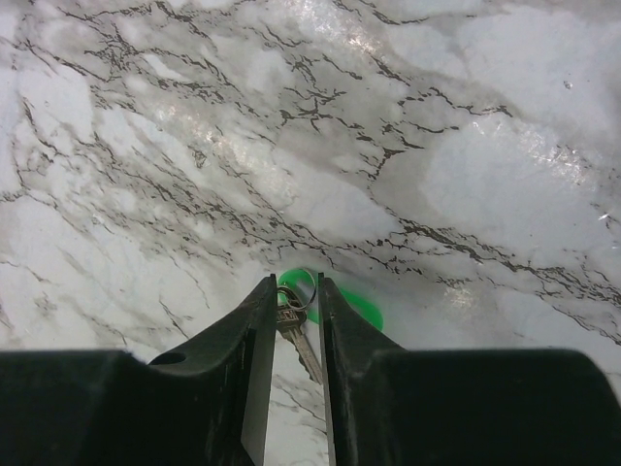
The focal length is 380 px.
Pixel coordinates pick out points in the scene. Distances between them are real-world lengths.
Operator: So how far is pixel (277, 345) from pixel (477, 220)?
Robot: 10.5 cm
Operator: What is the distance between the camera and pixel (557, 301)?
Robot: 14.0 cm
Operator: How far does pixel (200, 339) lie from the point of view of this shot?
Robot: 8.6 cm
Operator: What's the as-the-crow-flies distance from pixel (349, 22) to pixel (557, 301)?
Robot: 12.5 cm
